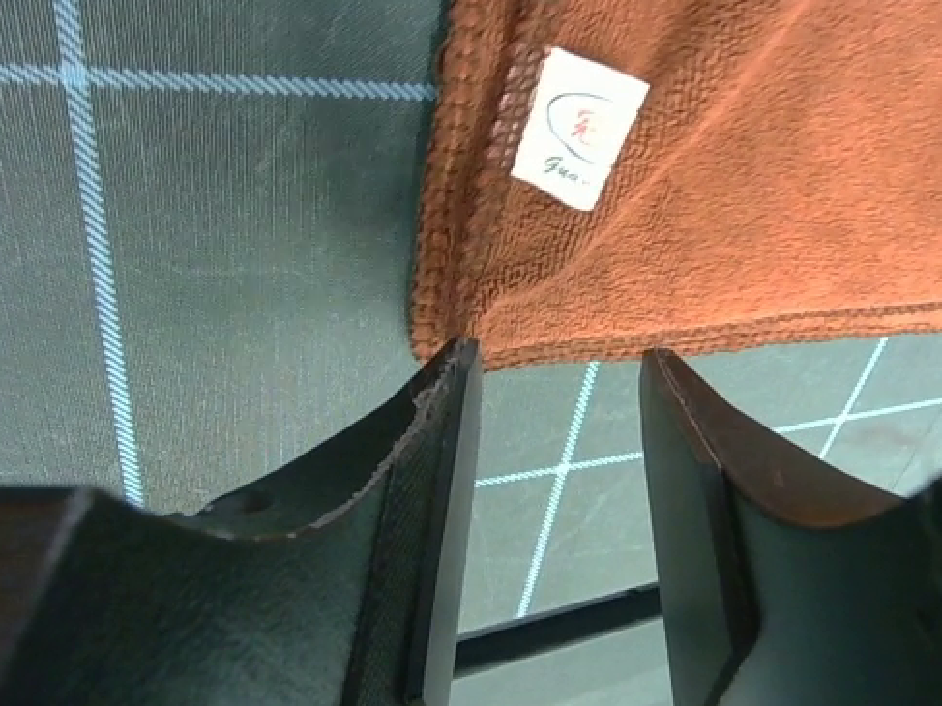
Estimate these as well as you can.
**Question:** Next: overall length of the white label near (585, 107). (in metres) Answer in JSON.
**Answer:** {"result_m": 0.025}

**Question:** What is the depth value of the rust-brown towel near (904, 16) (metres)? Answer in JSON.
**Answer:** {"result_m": 0.158}

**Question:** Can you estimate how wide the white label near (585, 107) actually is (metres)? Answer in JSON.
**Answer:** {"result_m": 0.017}

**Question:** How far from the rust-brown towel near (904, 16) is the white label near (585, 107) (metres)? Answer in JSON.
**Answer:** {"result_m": 0.076}

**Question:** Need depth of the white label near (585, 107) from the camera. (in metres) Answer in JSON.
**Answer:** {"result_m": 0.133}

